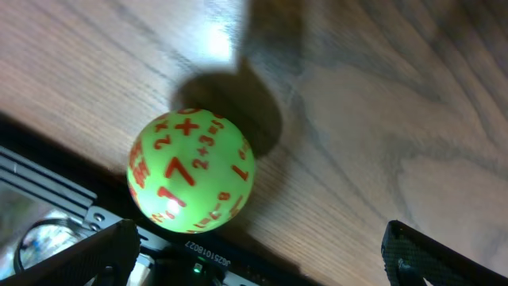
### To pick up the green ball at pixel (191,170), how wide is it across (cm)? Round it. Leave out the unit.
6

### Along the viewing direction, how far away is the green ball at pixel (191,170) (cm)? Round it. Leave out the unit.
11

